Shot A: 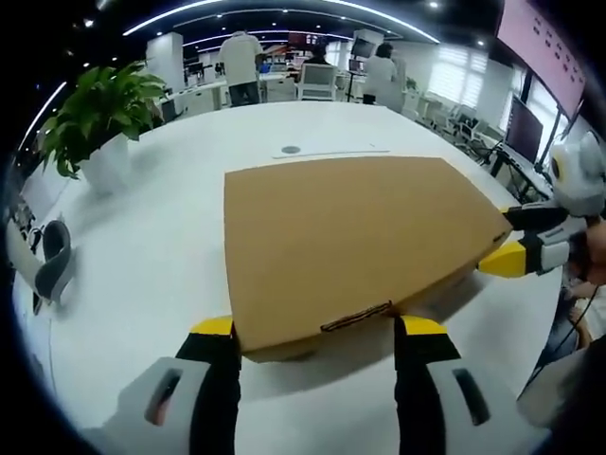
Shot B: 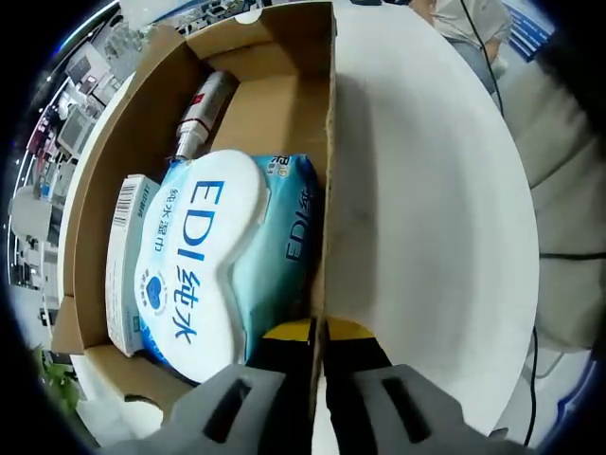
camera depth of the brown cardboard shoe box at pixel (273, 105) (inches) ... 6
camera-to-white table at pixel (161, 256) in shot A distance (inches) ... 8
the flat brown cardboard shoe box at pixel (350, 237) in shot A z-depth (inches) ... 5
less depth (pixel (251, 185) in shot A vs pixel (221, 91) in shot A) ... pixel (251, 185) in shot A
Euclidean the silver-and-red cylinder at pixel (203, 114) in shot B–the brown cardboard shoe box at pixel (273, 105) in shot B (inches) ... 3
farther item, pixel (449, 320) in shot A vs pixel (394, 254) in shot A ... pixel (449, 320) in shot A
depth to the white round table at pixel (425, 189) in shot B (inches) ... 5
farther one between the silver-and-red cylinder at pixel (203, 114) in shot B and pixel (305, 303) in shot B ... silver-and-red cylinder at pixel (203, 114) in shot B
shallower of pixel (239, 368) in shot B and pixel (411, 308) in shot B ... pixel (239, 368) in shot B
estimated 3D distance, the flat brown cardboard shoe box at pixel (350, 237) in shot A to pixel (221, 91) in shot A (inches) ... 135
